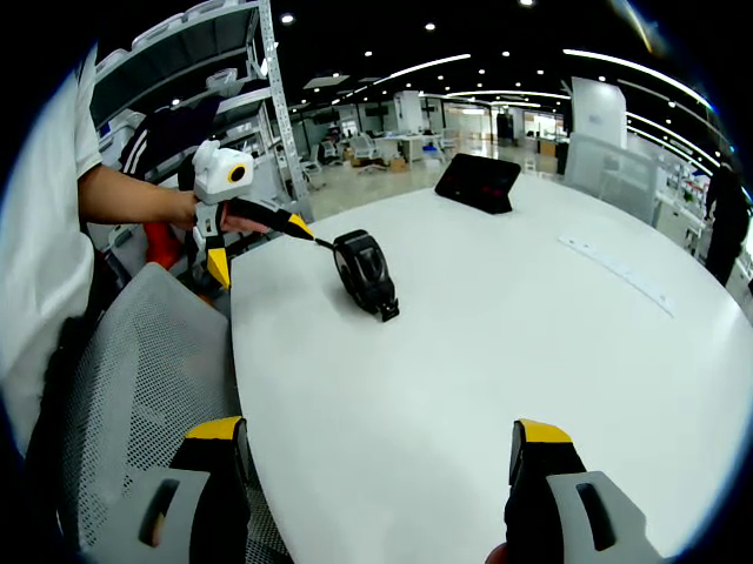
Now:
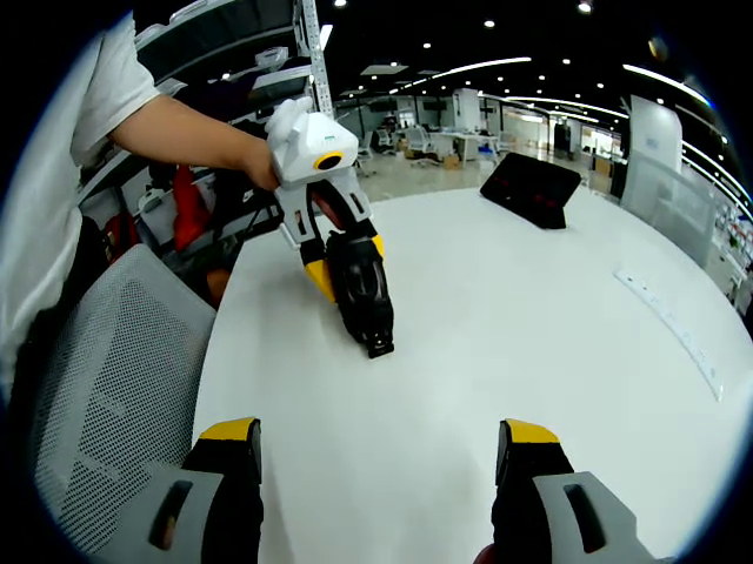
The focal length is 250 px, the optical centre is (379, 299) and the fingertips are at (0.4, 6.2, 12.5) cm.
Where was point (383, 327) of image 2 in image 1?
[388, 298]
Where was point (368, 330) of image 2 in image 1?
[378, 302]
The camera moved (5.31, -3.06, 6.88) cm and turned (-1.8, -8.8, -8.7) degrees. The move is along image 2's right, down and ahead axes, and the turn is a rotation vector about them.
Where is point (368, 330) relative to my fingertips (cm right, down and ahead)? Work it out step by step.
Match in image 1: (378, 302)
Lens distortion: small
With the camera's turn undone = (378, 302) rotated by (1.8, 8.8, 8.7) degrees = (417, 297)
Shift in x = 417 - 368 = 49 px
Pixels from centre = 417 - 379 = 38 px
Depth = (focal length * move right - pixels from centre * move ahead) / shift = (250 * 5.31 - 38 * 6.88) / 49 = (1327.5 - 261.44) / 49 = 1066.06 / 49 = 21.8 cm
Right of the camera = (x - centre x) * depth / focal length = (368 - 379) * 21.8 / 250 = -1.0 cm
Down from the camera = (y - centre y) * depth / focal length = (330 - 299) * 21.8 / 250 = 2.7 cm
From the fingertips = (right, down, depth) - fingertips = (-1.0, 2.7, 21.8) - (0.4, 6.2, 12.5) = (-1.4, -3.5, 9.3) cm
If I closed now, would that point be between the fingertips? no
